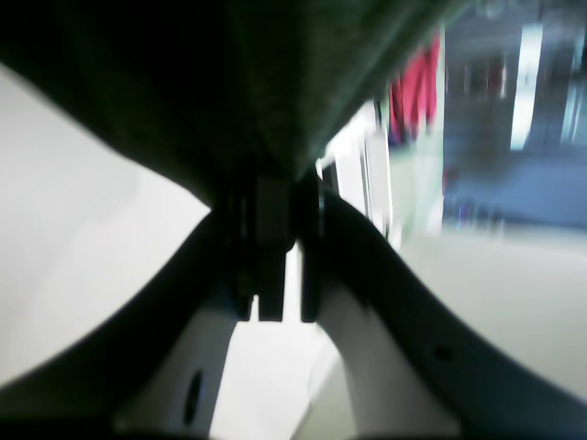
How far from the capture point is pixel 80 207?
0.304m

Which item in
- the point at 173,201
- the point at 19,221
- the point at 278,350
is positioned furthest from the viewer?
the point at 278,350

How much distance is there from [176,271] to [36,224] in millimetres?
261

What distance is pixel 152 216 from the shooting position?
1.199 ft

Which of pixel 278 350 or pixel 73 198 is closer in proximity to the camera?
pixel 73 198

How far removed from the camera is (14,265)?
26.6 centimetres

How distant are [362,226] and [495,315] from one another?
0.792m

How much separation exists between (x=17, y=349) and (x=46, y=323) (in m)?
0.025

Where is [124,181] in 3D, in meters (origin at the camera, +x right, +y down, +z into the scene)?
(-0.151, -0.035, 0.335)

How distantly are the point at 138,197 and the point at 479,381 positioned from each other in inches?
13.59

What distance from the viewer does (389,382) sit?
0.063 meters

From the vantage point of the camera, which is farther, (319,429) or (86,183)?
(319,429)

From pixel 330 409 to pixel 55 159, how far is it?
613 mm

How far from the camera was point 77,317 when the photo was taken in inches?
12.22

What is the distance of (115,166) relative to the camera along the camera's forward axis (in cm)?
32.7

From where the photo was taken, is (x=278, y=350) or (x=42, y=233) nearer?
(x=42, y=233)

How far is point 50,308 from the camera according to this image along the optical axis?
29.1 centimetres

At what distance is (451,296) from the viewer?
82.0cm

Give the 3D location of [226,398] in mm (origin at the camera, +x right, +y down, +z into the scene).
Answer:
(-88, 235, 499)

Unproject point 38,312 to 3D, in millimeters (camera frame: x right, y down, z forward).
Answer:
(-195, 71, 285)

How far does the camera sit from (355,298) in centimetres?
7.1

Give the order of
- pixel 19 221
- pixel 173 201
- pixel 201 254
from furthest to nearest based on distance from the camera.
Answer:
pixel 173 201 → pixel 19 221 → pixel 201 254

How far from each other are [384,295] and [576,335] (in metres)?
0.803
